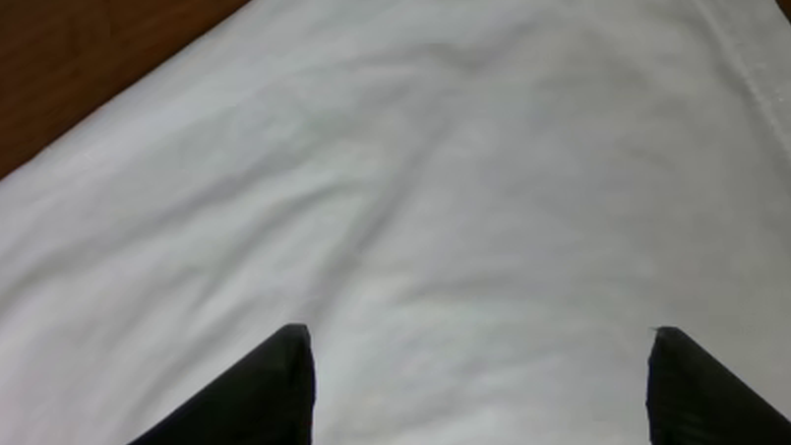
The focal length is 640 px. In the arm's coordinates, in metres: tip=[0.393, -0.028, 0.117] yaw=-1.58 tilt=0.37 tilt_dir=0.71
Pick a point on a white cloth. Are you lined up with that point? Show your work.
White cloth: at (494, 156)
Going straight down, the gripper lands at: (576, 191)
Error right in the image ≈ -0.028 m
Error up in the image ≈ 0.011 m
Image right, in the arm's axes = (cos(yaw), sin(yaw)) = (cos(-1.58), sin(-1.58)) = (-0.009, -1.000)
Image up, in the arm's axes = (-sin(yaw), cos(yaw)) = (1.000, -0.009)
Move = error right × image right + error up × image up = -0.028 × (-0.009, -1.000) + 0.011 × (1.000, -0.009) = (0.011, 0.028) m
Target = tip + move = (0.393, -0.028) + (0.011, 0.028) = (0.404, 0.000) m
Distance to move = √(0.011² + 0.028²) = 0.030 m
Lined up (within 0.02 m)? 0.030 ≥ 0.02, so no
